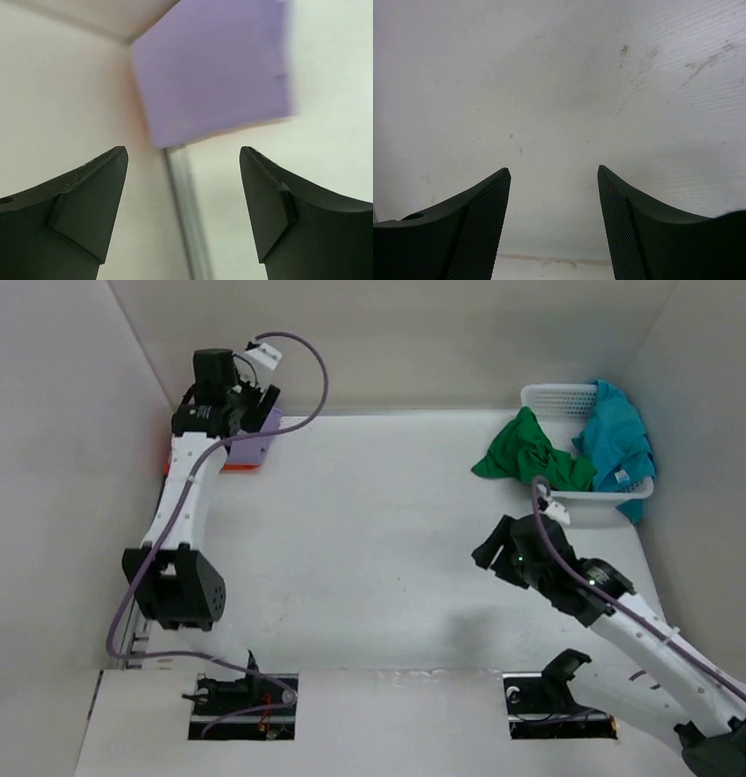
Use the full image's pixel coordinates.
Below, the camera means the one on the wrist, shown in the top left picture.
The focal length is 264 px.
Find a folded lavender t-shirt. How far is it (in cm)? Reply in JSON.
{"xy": [212, 52], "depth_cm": 39.4}
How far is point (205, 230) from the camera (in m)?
0.44
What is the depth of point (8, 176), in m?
0.33
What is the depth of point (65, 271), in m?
0.08
